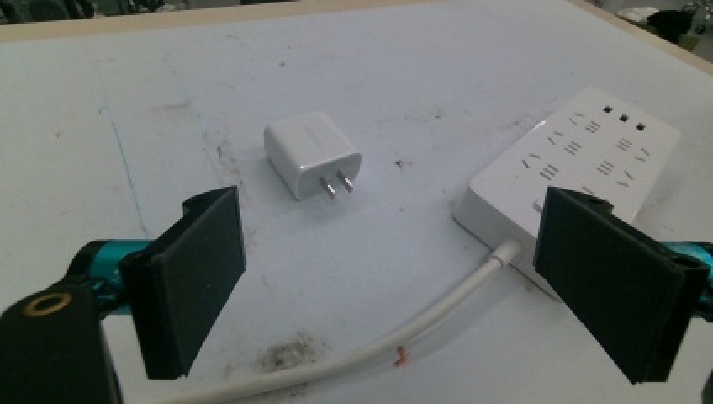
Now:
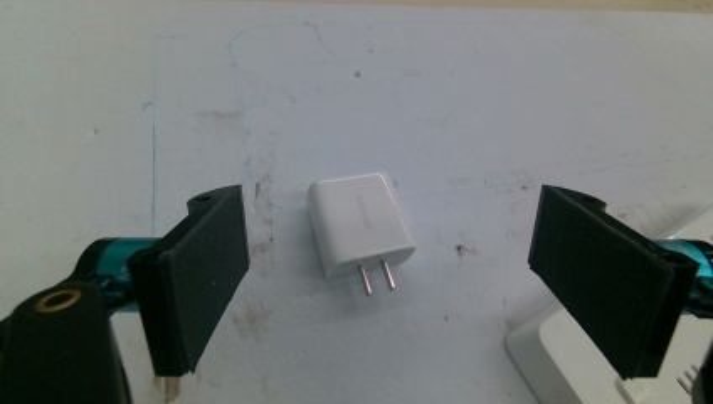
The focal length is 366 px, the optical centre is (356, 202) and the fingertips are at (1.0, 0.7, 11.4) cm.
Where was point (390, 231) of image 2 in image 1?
[337, 144]
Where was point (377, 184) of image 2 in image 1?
[318, 118]
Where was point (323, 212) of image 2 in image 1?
[280, 143]
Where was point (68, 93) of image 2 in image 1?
[22, 111]
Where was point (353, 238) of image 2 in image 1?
[308, 154]
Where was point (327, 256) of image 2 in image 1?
[291, 175]
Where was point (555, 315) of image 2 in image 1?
[480, 174]
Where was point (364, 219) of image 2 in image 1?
[314, 141]
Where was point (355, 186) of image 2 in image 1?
[301, 121]
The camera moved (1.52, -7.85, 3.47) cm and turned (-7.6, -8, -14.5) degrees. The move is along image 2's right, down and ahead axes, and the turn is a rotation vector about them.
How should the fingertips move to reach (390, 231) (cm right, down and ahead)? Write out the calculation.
Same point in image 1: (337, 144)
Lens distortion: small
Corrected for the turn = (337, 144) rotated by (7.6, 8, 14.5) degrees = (410, 96)
Disparity in y = 96 - 231 = -135 px
Pixels from centre = 96 - 202 = -106 px
Depth = (focal length * move down - pixels from centre * move ahead) / disparity = (366 * (-7.85) - (-106) * 3.47) / (-135) = (-2873.1 - (-367.82)) / (-135) = -2505.28 / (-135) = 18.6 cm
Right of the camera = (x - centre x) * depth / focal length = (390 - 356) * 18.6 / 366 = 1.7 cm
Down from the camera = (y - centre y) * depth / focal length = (231 - 202) * 18.6 / 366 = 1.5 cm
Offset = (right, down, depth) - fingertips = (1.7, 1.5, 18.6) - (1.0, 0.7, 11.4) = (0.7, 0.8, 7.2) cm
Would the fingertips close on that exact spot? no
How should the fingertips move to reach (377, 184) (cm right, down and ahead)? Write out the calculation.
Same point in image 1: (318, 118)
Lens distortion: small
Corrected for the turn = (318, 118) rotated by (7.6, 8, 14.5) degrees = (398, 65)
Disparity in y = 65 - 184 = -119 px
Pixels from centre = 65 - 202 = -137 px
Depth = (focal length * move down - pixels from centre * move ahead) / disparity = (366 * (-7.85) - (-137) * 3.47) / (-119) = (-2873.1 - (-475.39)) / (-119) = -2397.71 / (-119) = 20.1 cm
Right of the camera = (x - centre x) * depth / focal length = (377 - 356) * 20.1 / 366 = 1.2 cm
Down from the camera = (y - centre y) * depth / focal length = (184 - 202) * 20.1 / 366 = -1.0 cm
Offset = (right, down, depth) - fingertips = (1.2, -1.0, 20.1) - (1.0, 0.7, 11.4) = (0.2, -1.7, 8.7) cm
Would the fingertips close on that exact spot? no
